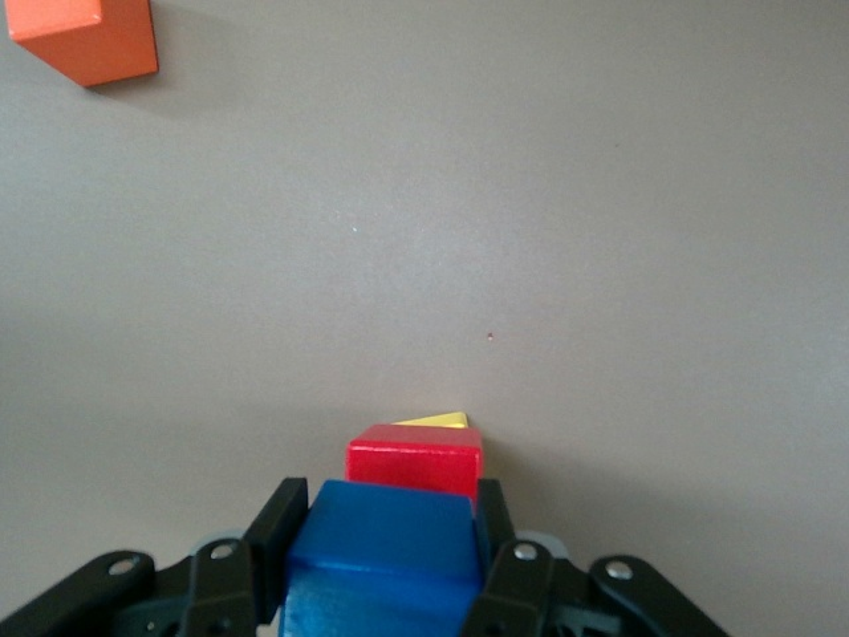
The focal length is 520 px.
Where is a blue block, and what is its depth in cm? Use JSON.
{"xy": [381, 563], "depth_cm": 13.0}
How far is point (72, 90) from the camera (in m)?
0.304
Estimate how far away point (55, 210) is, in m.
0.302
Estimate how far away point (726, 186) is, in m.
0.274
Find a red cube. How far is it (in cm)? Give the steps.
Position in the image: (434, 458)
Opposite edges: (349, 443), (481, 466)
Size in pixels = √((481 − 349)² + (466 − 443)²) = 134 px
Real size ≈ 4.9 cm
Depth = focal length × real size ÷ size in pixels = 520 × 4.9 ÷ 134 = 19.0 cm
